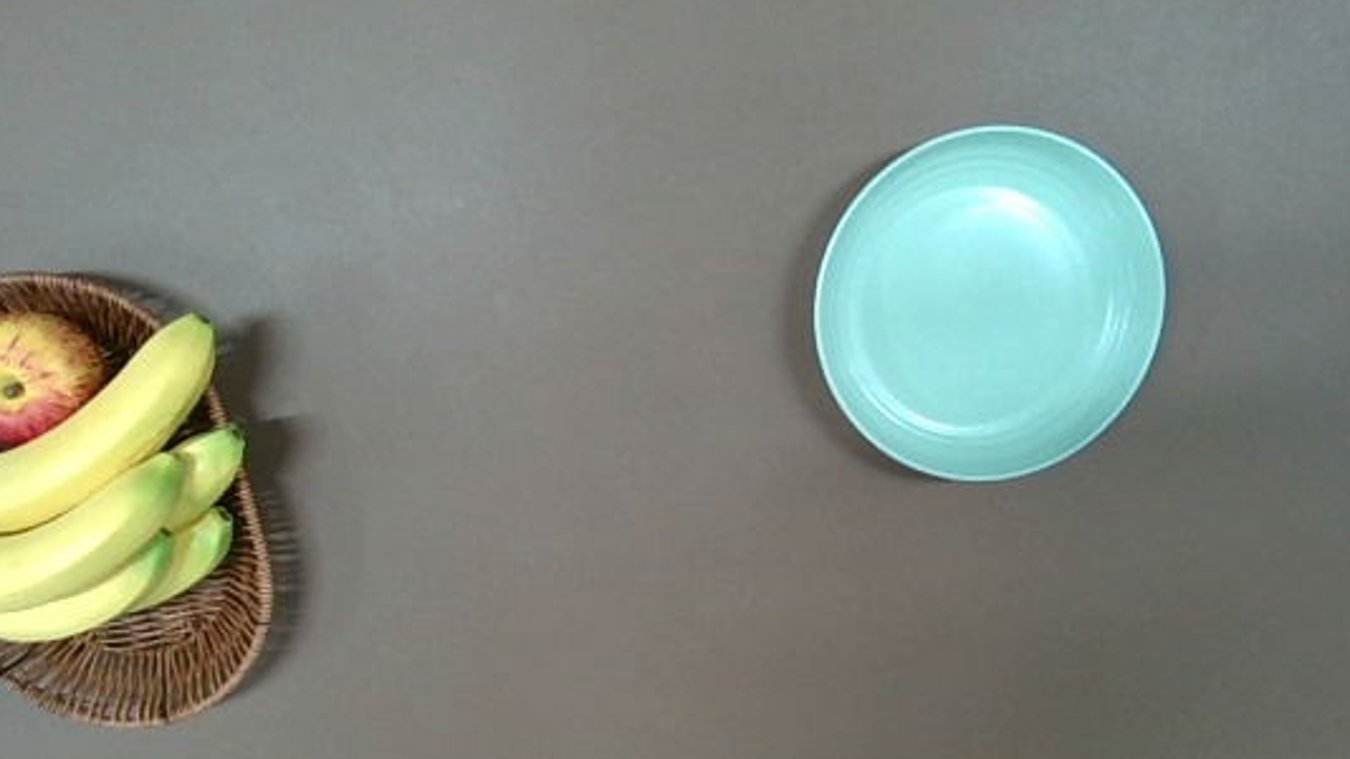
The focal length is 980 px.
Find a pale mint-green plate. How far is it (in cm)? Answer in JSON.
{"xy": [992, 269], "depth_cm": 56.8}
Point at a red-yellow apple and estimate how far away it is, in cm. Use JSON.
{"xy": [21, 370], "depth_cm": 52.1}
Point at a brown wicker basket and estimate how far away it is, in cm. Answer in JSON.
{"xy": [155, 666], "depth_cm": 61.7}
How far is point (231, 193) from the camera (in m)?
0.562
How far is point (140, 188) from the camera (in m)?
0.562
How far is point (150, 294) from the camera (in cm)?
57.6
